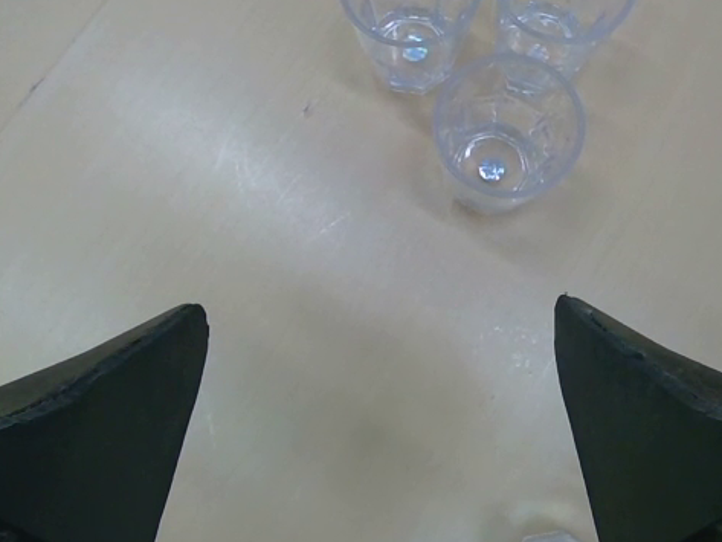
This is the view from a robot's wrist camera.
Operator: In three-dimensional space, how far apart are pixel (251,443) and pixel (501,222)?
A) 10.6 centimeters
B) 16.9 centimeters
Robot: B
Operator: Pixel (307,394) — depth?
A) 49.7 centimeters
B) 30.8 centimeters
C) 19.1 centimeters
Robot: B
Operator: What's the range from the camera to pixel (521,106)?
A) 14.9 centimeters
B) 30.7 centimeters
Robot: B
Operator: I'd like the distance from the camera to pixel (501,222).
A) 18.0 centimeters
B) 53.6 centimeters
C) 31.1 centimeters
Robot: C
Operator: Which is farther away in this picture, pixel (64,487) or pixel (222,66)?
A) pixel (222,66)
B) pixel (64,487)
Robot: A
Operator: Estimate how far from the lens pixel (251,443) is.
A) 3.4 centimeters
B) 14.8 centimeters
C) 7.1 centimeters
D) 30.8 centimeters
Robot: D
